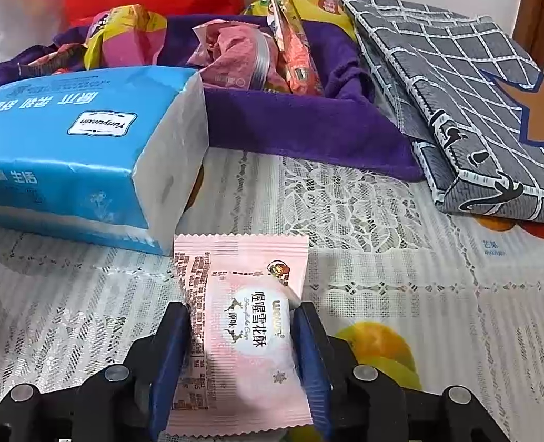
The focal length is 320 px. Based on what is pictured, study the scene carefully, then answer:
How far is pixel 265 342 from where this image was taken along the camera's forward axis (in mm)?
99

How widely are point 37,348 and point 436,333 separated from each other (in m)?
0.172

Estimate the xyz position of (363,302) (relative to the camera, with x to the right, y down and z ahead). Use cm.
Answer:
(4.0, 3.5, 13.2)

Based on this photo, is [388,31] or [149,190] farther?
[388,31]

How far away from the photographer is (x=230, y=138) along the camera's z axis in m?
0.191

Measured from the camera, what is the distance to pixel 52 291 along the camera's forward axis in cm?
12.2

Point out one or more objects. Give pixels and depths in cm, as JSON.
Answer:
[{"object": "pink snack pack", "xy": [244, 330], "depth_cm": 10.1}, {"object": "purple towel-lined basket", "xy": [287, 129], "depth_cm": 18.3}, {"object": "folded grey checked cloth", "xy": [471, 98], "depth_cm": 23.2}, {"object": "tissue pack", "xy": [66, 155], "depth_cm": 10.1}]

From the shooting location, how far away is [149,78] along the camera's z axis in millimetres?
136

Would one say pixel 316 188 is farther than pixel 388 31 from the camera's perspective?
No

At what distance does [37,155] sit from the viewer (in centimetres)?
10.1

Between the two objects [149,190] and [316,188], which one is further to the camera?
[316,188]

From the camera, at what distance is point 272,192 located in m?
0.172

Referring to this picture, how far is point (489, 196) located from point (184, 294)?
0.161 meters

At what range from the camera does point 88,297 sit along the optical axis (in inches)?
4.85

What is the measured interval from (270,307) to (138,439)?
60 millimetres

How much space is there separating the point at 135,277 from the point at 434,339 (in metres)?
0.134

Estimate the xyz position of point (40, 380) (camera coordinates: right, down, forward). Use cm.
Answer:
(-9.2, 6.4, 9.4)

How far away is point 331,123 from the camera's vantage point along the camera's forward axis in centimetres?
17.7
